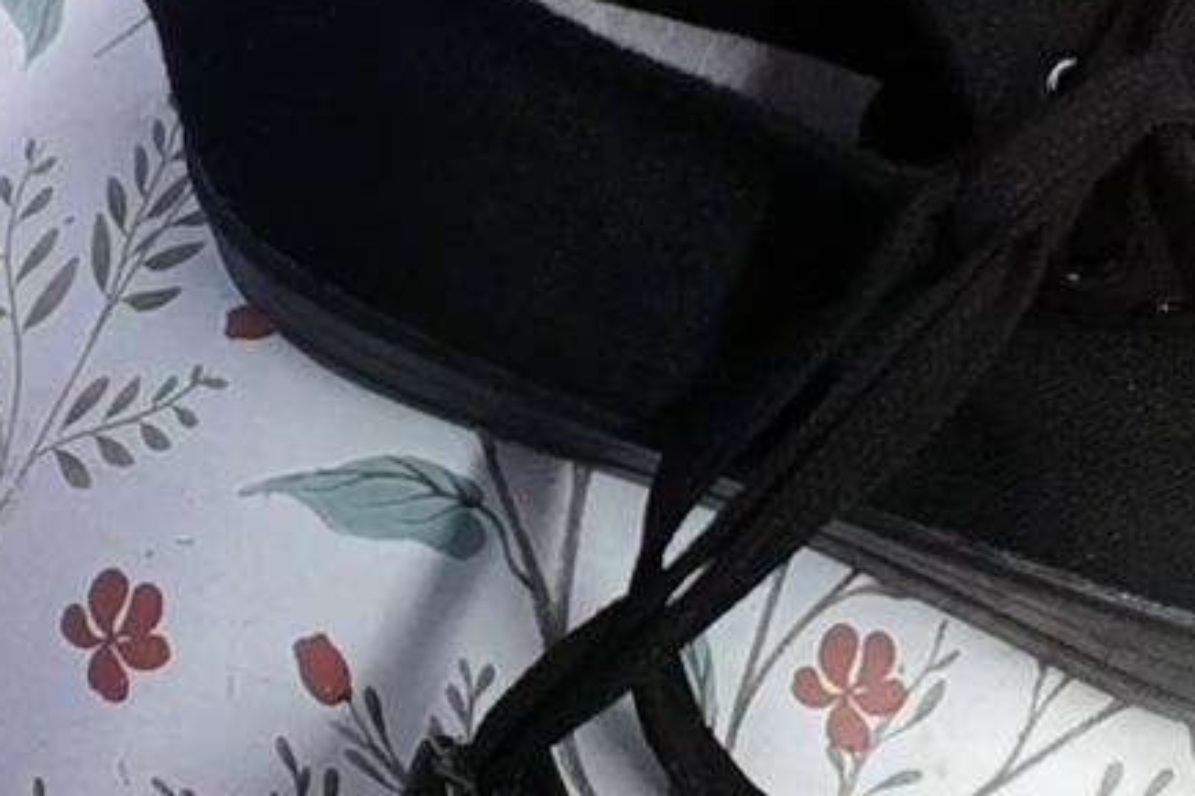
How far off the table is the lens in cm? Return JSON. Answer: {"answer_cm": 11.8}
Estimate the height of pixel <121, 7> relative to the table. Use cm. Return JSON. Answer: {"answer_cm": 0.0}
